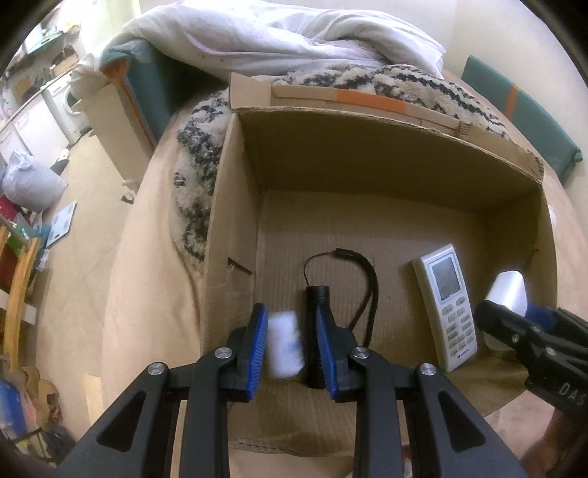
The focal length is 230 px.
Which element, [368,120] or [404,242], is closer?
[368,120]

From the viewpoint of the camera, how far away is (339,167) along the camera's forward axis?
16.5cm

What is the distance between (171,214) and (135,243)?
0.234ft

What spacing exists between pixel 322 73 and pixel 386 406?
15.40 inches

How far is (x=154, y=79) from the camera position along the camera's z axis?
27.5 cm

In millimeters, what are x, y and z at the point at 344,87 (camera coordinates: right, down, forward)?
(76, -236, 261)

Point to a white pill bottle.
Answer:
(284, 344)

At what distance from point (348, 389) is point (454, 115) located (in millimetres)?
430

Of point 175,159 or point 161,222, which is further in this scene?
point 175,159

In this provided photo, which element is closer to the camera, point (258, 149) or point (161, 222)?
point (258, 149)

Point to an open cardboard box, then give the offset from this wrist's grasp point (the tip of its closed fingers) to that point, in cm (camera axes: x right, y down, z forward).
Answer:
(235,206), offset (-3.2, -6.0, -0.4)

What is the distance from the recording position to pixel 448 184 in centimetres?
16.2

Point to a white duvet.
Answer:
(294,37)

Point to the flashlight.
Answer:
[316,330]

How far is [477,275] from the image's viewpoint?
192 millimetres

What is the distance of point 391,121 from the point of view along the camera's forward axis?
109 millimetres

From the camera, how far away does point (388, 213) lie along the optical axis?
20.6cm

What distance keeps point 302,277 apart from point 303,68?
416 mm

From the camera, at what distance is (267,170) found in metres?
0.173

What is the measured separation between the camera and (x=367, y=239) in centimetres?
20.2

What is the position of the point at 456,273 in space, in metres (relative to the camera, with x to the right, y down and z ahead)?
(0.157, 0.022, 0.174)
